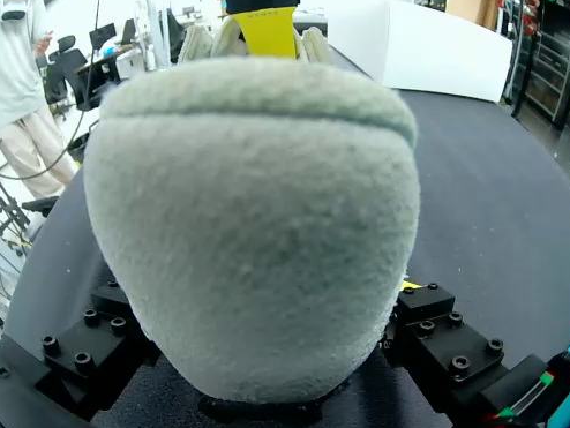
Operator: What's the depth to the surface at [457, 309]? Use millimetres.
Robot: about 109 mm
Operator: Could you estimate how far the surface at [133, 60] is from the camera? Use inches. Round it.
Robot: about 67 in
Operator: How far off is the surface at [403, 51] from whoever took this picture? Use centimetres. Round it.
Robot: about 27 cm
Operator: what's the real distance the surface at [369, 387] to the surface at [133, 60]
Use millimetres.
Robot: about 2722 mm
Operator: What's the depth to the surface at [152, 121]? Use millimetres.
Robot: about 35 mm
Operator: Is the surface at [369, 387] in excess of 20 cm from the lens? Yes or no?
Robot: no
